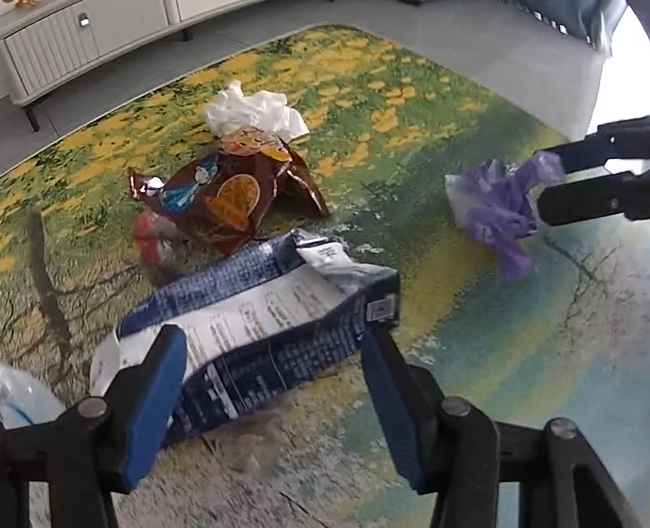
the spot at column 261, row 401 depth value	0.155 metres.
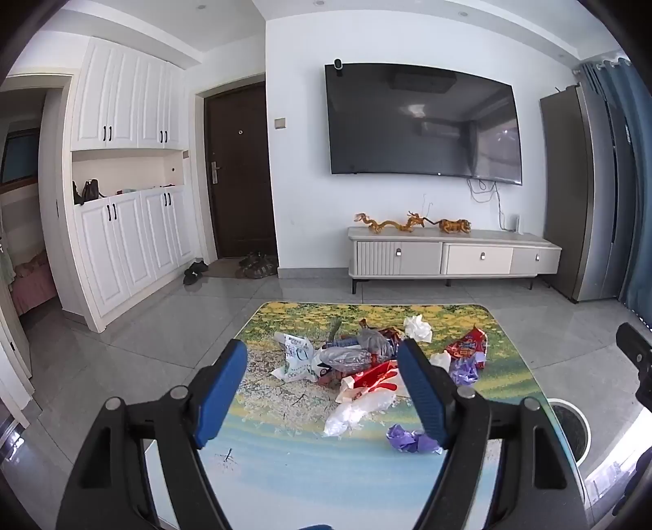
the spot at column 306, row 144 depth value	1.704 metres.
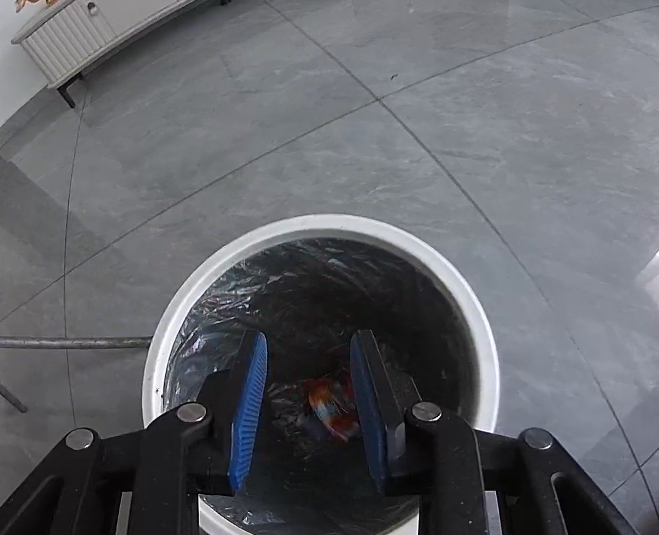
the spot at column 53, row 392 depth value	0.575 metres.
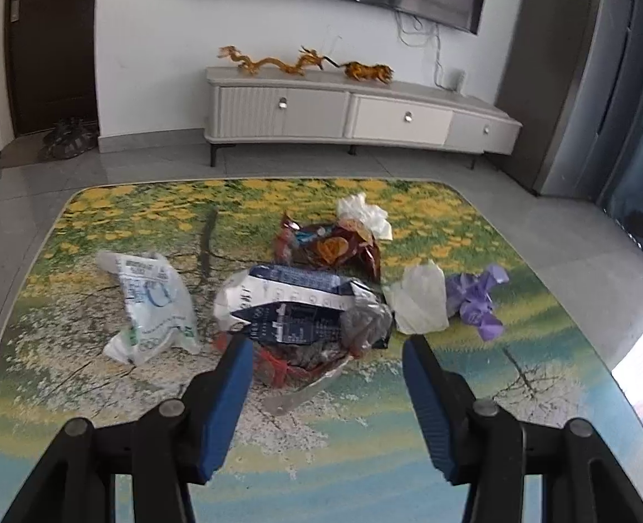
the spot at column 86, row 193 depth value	0.393 metres.
